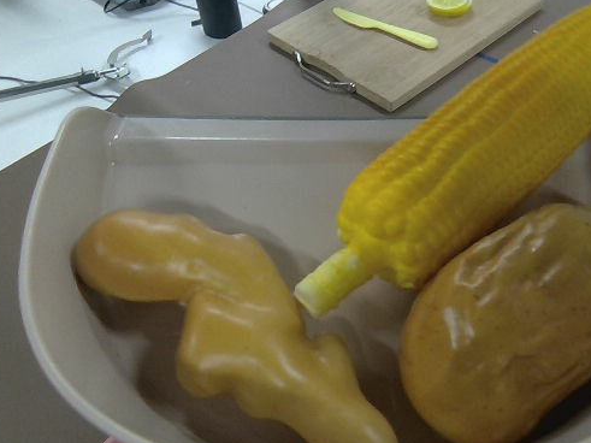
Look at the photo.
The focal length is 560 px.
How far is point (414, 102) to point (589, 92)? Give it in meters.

0.464

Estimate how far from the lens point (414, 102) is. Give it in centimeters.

68.9

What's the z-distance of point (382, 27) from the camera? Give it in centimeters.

77.3

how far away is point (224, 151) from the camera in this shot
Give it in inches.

10.5

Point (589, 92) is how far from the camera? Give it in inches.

9.2

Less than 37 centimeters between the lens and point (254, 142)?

Yes

